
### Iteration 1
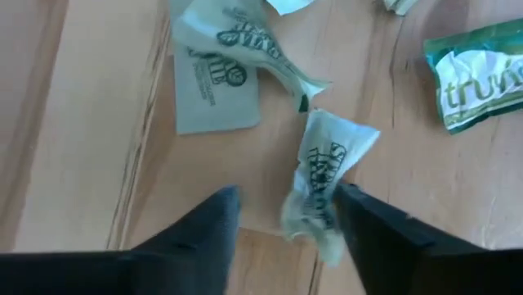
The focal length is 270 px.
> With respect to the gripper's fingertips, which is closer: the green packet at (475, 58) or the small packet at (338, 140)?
the small packet

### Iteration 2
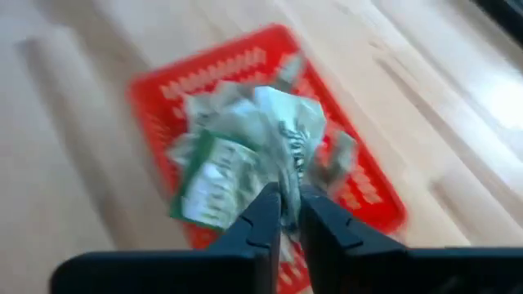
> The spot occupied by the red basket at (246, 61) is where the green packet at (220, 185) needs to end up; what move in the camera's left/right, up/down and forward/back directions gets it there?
right 10 mm, up 83 mm and forward 51 mm
